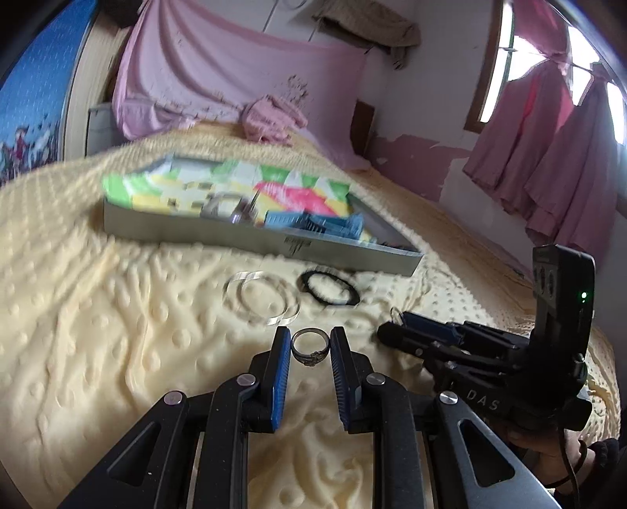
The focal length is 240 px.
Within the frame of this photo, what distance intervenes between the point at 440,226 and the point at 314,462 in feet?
3.223

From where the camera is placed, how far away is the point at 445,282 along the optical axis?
0.307m

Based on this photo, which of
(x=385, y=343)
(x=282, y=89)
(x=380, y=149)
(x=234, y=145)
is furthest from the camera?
(x=380, y=149)

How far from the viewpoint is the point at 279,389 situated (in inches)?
2.96

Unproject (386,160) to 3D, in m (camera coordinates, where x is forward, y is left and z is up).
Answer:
(1.516, -0.542, 0.797)

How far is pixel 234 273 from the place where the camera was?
16.8 centimetres

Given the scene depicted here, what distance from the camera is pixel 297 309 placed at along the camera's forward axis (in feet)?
0.551

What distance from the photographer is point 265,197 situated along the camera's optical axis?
0.352 m

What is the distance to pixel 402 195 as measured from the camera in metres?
1.096

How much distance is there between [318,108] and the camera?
4.563 feet

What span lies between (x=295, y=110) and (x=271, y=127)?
0.848 ft

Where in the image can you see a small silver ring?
(310, 347)

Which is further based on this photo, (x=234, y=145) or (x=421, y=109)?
(x=421, y=109)

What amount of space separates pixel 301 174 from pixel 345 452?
1.372 feet

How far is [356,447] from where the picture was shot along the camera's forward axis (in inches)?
3.83

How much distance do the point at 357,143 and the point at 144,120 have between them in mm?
1454

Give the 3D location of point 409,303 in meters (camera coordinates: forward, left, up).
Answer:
(0.220, -0.097, -0.030)

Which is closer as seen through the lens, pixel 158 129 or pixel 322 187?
pixel 322 187
